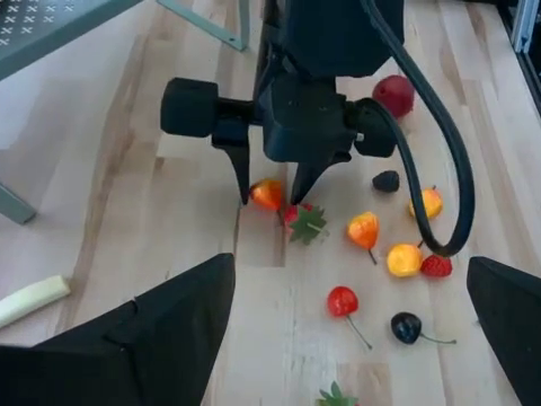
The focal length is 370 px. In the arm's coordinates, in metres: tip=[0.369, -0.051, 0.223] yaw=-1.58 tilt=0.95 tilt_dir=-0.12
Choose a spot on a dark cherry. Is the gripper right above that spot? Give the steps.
Dark cherry: pixel (406, 327)
Spot straight below the gripper: (296, 380)
Gap right in the picture ≈ 0.086 m
Gap up in the picture ≈ 0.037 m
Picture right, in the arm's axes = (cos(yaw), sin(yaw)) = (cos(-1.58), sin(-1.58)) = (-0.009, -1.000)
Picture up, in the arm's axes = (-sin(yaw), cos(yaw)) = (1.000, -0.009)
Move = gap right * picture right + gap up * picture up = 0.086 * (-0.009, -1.000) + 0.037 * (1.000, -0.009) = (0.036, -0.086) m
New position = tip + move = (0.369, -0.051) + (0.036, -0.086) = (0.405, -0.137) m
Length of the move = sqrt(0.036^2 + (-0.086)^2) = 0.093 m
Lined up (within 0.02 m)? 0.093 >= 0.02, so no
